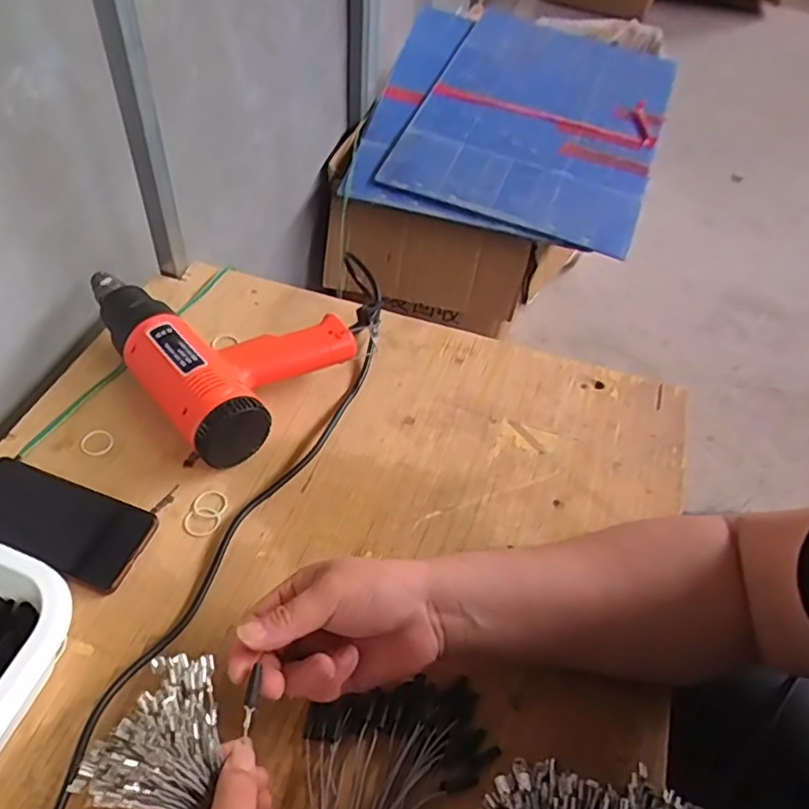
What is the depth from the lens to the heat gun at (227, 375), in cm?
61.8
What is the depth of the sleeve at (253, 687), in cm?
37.1
